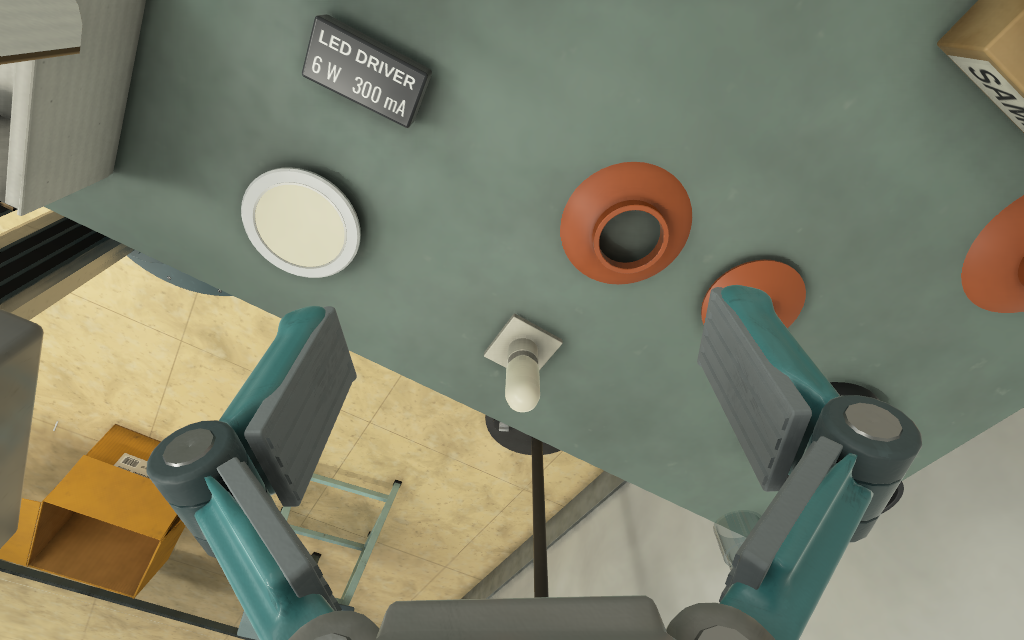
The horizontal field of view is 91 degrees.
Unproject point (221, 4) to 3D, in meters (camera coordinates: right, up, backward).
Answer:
(-0.176, 0.191, -0.303)

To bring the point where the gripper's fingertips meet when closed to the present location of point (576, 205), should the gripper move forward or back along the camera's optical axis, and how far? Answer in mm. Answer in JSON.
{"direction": "forward", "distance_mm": 227}

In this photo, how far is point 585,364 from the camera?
448 mm

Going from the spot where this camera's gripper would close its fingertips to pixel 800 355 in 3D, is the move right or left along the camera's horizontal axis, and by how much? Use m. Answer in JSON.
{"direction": "right", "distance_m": 0.057}

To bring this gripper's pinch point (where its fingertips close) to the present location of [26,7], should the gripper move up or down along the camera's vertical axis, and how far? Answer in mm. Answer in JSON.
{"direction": "up", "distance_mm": 121}

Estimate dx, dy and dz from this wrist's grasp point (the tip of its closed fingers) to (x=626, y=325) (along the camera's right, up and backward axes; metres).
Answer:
(0.094, -0.001, -0.288)

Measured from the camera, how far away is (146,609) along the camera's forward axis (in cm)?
200.2

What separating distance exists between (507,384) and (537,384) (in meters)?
0.023

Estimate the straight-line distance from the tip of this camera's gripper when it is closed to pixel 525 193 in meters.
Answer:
0.246

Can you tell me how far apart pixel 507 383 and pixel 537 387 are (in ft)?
0.078

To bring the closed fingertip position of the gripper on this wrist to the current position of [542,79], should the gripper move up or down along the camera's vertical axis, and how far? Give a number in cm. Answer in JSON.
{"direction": "up", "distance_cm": 15.8}

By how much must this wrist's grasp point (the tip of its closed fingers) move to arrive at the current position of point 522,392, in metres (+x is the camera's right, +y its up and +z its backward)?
(0.005, -0.051, -0.237)

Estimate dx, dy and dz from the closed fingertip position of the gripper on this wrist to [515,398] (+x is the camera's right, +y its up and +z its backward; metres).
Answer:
(0.000, -0.055, -0.238)

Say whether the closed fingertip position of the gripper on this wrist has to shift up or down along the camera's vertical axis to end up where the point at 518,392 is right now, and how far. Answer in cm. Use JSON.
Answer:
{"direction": "down", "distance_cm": 5.1}

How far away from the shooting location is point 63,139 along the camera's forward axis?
294 mm

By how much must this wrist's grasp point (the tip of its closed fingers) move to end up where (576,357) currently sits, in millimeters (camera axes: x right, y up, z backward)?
(54, -30, -308)

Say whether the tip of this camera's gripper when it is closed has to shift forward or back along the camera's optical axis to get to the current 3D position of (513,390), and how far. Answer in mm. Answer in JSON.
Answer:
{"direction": "forward", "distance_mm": 239}

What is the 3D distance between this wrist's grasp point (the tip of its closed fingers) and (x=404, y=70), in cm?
23.6

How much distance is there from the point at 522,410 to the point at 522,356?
0.047 metres

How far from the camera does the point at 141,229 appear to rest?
38.5 centimetres
